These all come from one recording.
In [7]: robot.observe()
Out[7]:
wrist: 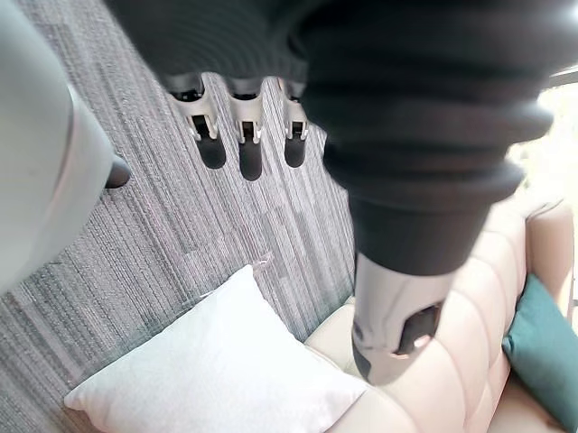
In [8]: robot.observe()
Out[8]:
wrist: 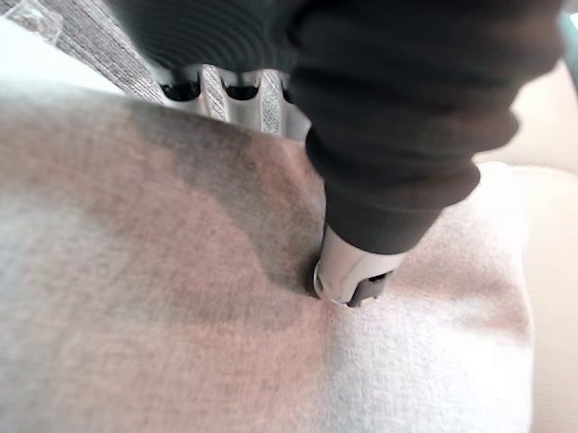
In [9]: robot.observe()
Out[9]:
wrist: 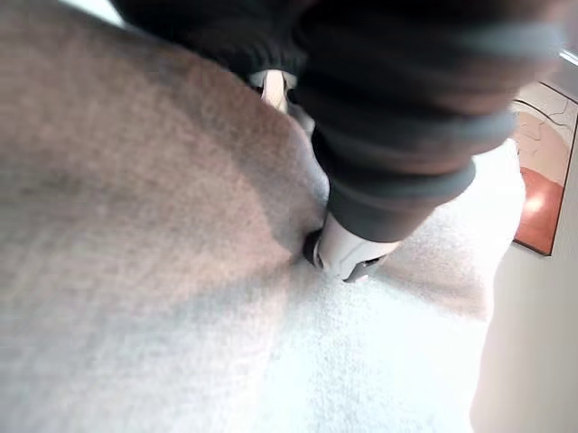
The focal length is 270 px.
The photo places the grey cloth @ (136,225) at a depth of 7.7 cm.
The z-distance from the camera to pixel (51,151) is 6.7 cm.
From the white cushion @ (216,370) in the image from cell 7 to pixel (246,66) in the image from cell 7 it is 54.7 cm.
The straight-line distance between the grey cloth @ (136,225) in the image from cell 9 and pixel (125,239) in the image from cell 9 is 0.5 cm.
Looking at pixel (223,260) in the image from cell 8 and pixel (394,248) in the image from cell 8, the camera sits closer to pixel (394,248) in the image from cell 8.
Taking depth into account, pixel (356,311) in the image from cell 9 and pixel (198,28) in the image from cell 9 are 10.5 cm apart.
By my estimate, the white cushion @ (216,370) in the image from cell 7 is 50.0 cm from the camera.
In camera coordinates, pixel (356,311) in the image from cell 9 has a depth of 11.1 cm.
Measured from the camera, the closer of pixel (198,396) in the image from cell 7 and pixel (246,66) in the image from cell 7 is pixel (246,66) in the image from cell 7.
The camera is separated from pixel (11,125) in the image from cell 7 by 15.2 cm.
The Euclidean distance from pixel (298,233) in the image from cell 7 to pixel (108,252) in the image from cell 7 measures 47.4 cm.
